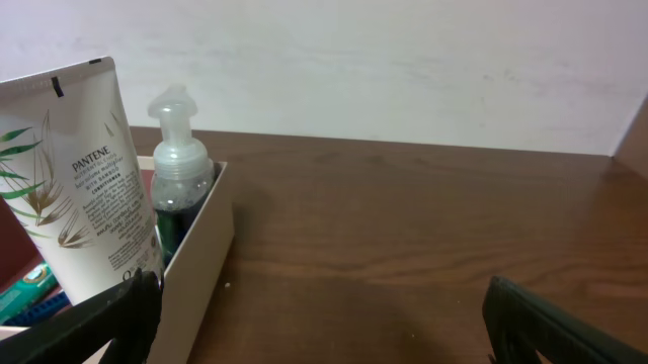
Q1. I need the approach-axis distance from the fingertips to the white leaf-printed tube @ [73, 191]. (in centimetres)
A1. 6.0

Q2. From the wrist camera, does the green packet @ [32, 287] show up left or right of the gripper?
A2. left

Q3. Which way is the white leaf-printed tube @ [73, 191] from the gripper, left or right?
A3. left

